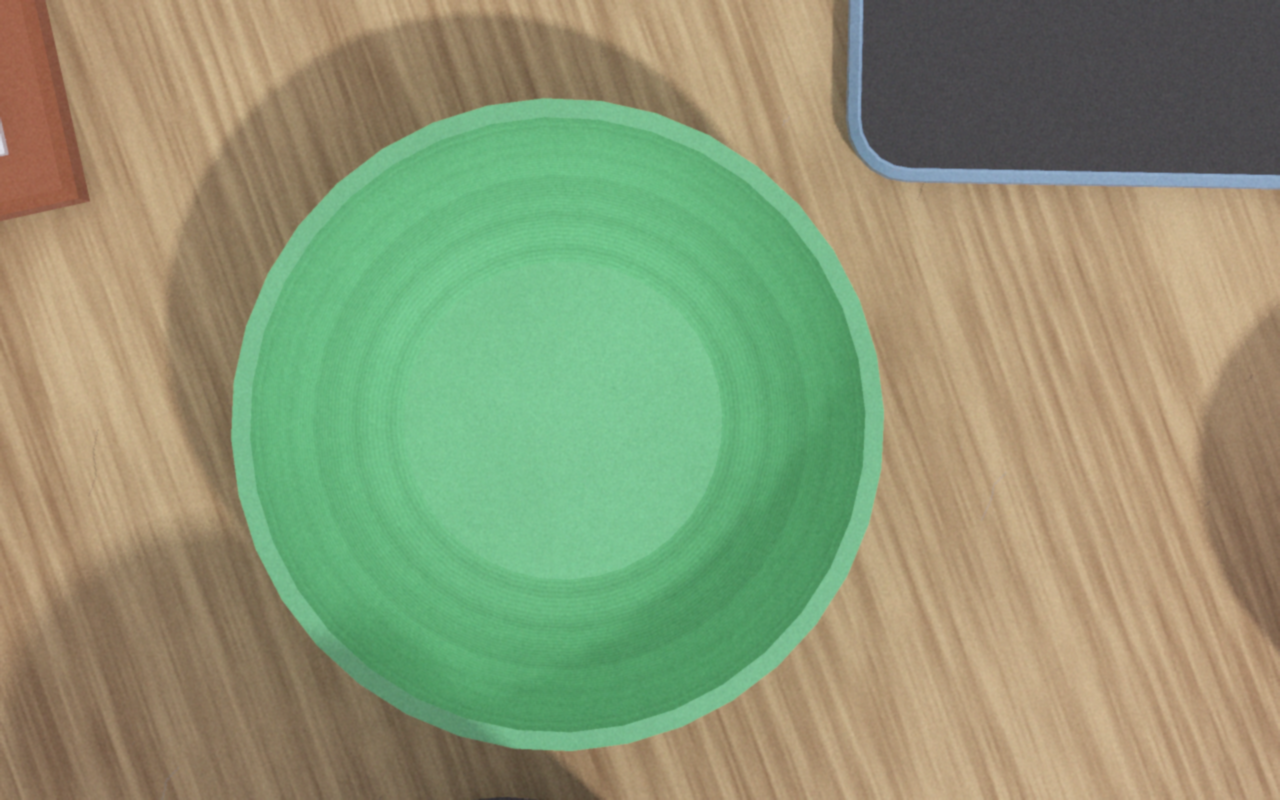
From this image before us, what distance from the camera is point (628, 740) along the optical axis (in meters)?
0.443

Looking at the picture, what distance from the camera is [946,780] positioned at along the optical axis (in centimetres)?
47.8

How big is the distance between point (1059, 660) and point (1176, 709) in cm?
2.2

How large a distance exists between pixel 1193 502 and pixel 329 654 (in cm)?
15.2

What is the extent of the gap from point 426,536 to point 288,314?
0.049 meters

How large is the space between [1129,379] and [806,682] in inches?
3.03

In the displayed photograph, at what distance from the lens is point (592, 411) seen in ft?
1.551

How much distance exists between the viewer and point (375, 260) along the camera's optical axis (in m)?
0.459

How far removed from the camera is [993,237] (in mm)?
476

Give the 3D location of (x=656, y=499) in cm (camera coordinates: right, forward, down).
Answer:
(0.3, 47.3, 1.7)

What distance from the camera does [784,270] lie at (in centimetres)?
45.3

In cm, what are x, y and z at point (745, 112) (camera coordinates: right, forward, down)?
(1.8, 47.6, -5.0)

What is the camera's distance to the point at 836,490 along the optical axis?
0.450 meters

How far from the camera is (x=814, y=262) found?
44.3 cm

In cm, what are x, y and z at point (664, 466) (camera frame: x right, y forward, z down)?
(0.4, 47.3, 1.1)

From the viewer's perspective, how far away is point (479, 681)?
0.455m

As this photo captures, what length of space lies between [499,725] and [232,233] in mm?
100

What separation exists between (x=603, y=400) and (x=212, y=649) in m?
0.081
